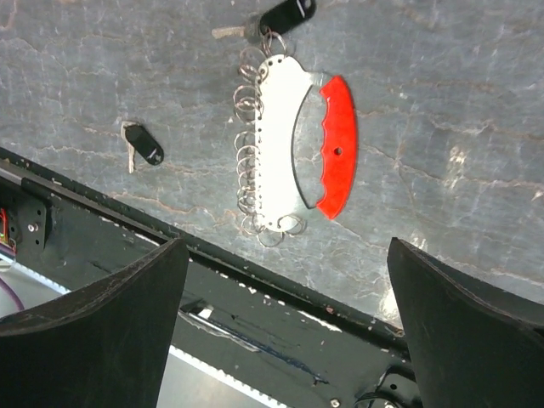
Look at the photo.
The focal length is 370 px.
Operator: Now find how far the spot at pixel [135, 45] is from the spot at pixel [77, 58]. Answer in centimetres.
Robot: 7.3 cm
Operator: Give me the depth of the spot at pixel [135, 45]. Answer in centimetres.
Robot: 35.0 cm
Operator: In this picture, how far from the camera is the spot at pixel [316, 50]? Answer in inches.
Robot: 11.4 in
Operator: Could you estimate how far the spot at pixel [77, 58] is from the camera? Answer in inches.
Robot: 14.9 in
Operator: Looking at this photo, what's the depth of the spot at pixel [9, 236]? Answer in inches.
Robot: 18.6 in
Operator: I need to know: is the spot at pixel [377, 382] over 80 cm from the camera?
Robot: No
